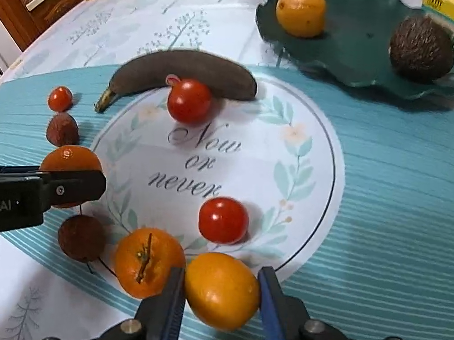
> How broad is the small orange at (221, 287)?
3.4 cm.
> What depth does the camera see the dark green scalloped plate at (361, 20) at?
24.2 cm.
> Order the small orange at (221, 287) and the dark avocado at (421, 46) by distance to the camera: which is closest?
The small orange.
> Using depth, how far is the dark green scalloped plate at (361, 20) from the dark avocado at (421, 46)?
12.5 cm.
